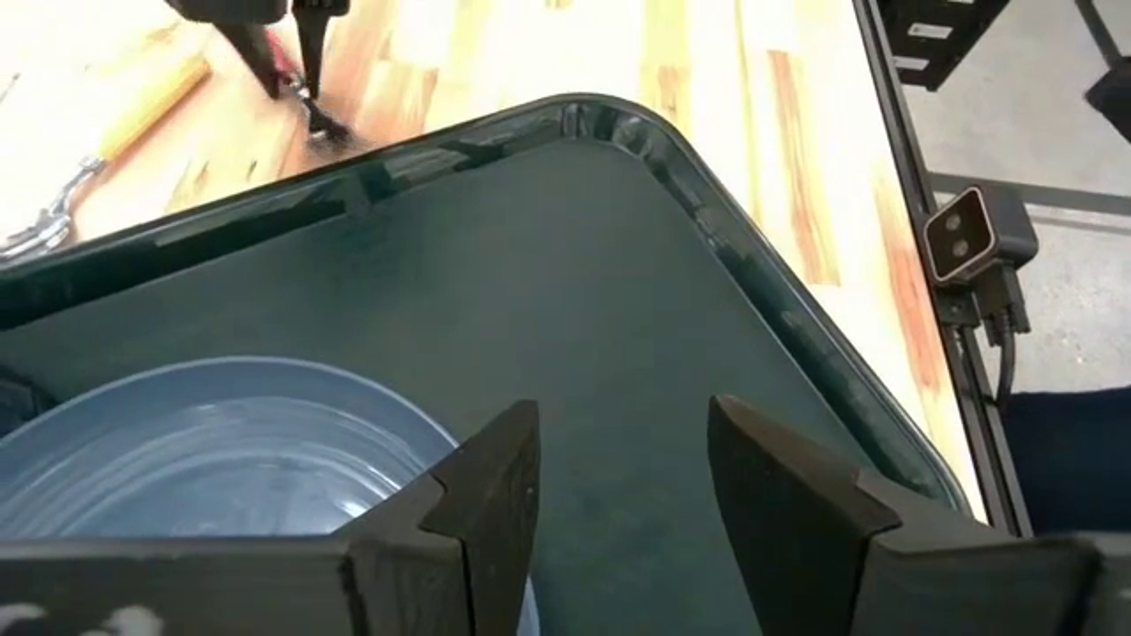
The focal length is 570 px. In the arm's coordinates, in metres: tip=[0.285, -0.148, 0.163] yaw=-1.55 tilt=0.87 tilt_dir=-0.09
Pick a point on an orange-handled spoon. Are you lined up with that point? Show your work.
Orange-handled spoon: pixel (149, 110)
Spot straight below the gripper: (549, 550)
Gap right in the image ≈ -0.253 m
Gap up in the image ≈ 0.251 m
Image right, in the arm's axes = (cos(yaw), sin(yaw)) = (cos(-1.55), sin(-1.55)) = (0.021, -1.000)
Image up, in the arm's axes = (-sin(yaw), cos(yaw)) = (1.000, 0.021)
Move = gap right × image right + gap up × image up = -0.253 × (0.021, -1.000) + 0.251 × (1.000, 0.021) = (0.246, 0.258) m
Target = tip + move = (0.285, -0.148) + (0.246, 0.258) = (0.531, 0.110) m
Length of the move = √(0.246² + 0.258²) = 0.356 m
Lined up (within 0.02 m)? 0.356 ≥ 0.02, so no
